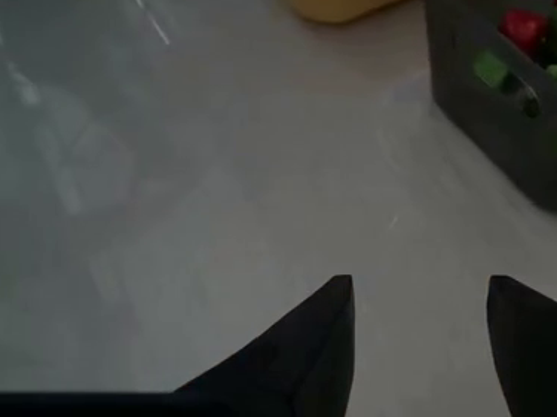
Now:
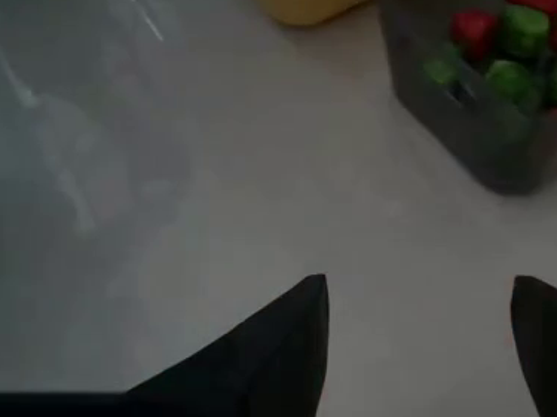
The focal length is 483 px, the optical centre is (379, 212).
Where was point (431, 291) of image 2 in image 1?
[475, 322]
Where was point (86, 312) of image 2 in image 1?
[74, 331]
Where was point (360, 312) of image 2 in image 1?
[393, 343]
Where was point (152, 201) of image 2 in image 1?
[156, 206]
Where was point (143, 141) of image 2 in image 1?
[150, 140]
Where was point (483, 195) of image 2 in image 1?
[532, 213]
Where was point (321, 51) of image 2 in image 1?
[349, 51]
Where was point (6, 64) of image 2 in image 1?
[5, 53]
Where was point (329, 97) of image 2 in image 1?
[357, 100]
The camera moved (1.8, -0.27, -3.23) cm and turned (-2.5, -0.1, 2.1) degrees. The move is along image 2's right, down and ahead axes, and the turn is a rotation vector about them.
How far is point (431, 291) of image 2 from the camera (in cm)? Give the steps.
Same point in image 1: (475, 322)
Lens distortion: small
Corrected for the turn = (475, 322) rotated by (2.5, 0.1, -2.1) degrees = (479, 297)
Disparity in x = 479 - 431 = 48 px
Pixels from centre = 479 - 379 = 100 px
Depth = (focal length * move right - pixels from centre * move ahead) / disparity = (483 * 1.8 - 100 * (-3.23)) / 48 = (869.4 - (-323)) / 48 = 1192.4 / 48 = 24.8 cm
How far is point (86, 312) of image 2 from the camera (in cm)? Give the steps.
Same point in image 1: (74, 331)
Lens distortion: small
Corrected for the turn = (74, 331) rotated by (2.5, 0.1, -2.1) degrees = (82, 320)
Disparity in y = 320 - 312 = 8 px, too small to triangulate
Estimated depth ≈ 24.9 cm
